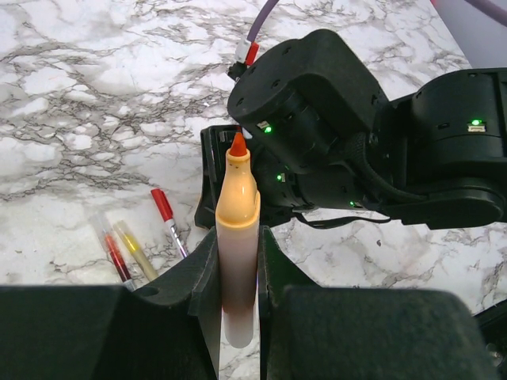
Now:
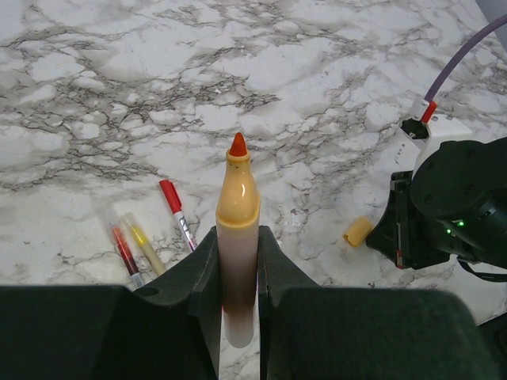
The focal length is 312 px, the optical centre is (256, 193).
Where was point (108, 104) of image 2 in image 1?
[100, 117]
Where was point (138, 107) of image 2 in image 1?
[129, 119]
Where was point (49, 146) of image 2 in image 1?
[41, 156]
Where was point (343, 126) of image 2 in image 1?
hidden
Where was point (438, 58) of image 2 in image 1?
[412, 74]
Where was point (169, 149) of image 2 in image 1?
[160, 159]
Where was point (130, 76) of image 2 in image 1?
[121, 90]
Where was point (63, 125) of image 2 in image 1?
[56, 136]
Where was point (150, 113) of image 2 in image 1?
[141, 125]
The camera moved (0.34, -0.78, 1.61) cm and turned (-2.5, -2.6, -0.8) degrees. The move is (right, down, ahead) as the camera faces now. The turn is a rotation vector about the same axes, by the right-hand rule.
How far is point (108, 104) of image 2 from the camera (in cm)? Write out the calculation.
Match in image 1: (100, 117)
Lens distortion: small
With the camera's turn undone = (100, 117) rotated by (2.5, 2.6, 0.8) degrees = (117, 102)
Parallax in x = 117 − 108 = 9 px, too small to triangulate
Depth ≈ 38.3 cm
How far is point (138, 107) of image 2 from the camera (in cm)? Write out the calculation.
Match in image 1: (129, 119)
Lens distortion: small
With the camera's turn undone = (129, 119) rotated by (2.5, 2.6, 0.8) degrees = (145, 104)
Parallax in x = 145 − 138 = 7 px, too small to triangulate
Depth ≈ 39.2 cm
